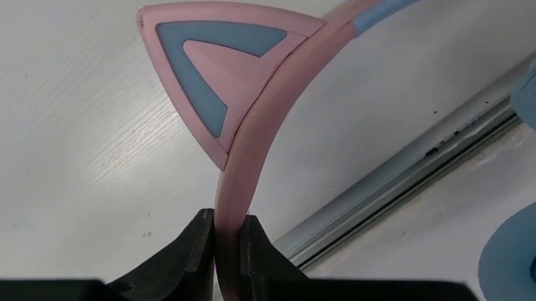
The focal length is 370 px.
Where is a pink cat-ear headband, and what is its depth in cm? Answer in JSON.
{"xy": [234, 64], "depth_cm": 11.1}
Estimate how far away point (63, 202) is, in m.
0.353
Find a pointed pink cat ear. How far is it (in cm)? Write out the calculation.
Position in the image: (217, 53)
Edges: (147, 7), (263, 88)
Span in the image = √((263 - 147)² + (88 - 7)²) = 141 px
Actual span ≈ 4.1 cm
Distance = focal length · actual span / span in the image = 370 · 4.1 / 141 = 10.8 cm
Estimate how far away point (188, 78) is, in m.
0.112
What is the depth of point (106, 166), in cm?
34.2
